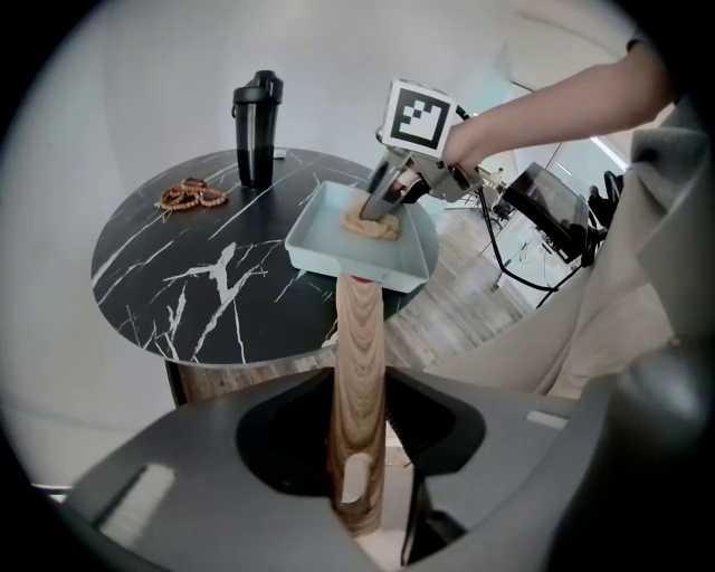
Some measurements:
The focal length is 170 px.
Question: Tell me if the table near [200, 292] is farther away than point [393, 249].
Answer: no

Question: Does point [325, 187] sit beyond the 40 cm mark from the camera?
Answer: no

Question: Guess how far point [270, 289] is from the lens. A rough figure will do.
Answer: about 16 cm

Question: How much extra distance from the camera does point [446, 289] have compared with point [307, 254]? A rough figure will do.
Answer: about 123 cm

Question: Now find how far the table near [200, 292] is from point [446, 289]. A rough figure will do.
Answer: about 157 cm

